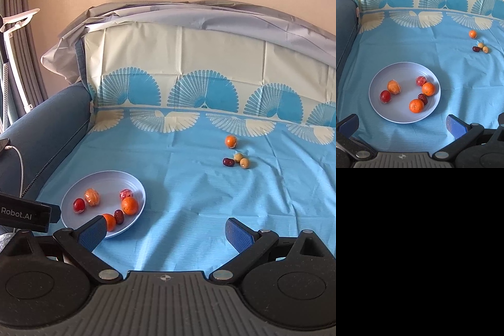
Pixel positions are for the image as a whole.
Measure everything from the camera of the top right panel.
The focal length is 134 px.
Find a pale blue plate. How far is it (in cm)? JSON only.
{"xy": [404, 72], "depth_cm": 41.5}
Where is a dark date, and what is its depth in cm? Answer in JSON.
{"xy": [475, 49], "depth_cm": 45.6}
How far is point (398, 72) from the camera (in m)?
0.417
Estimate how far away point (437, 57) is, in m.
0.463
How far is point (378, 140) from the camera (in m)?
0.306
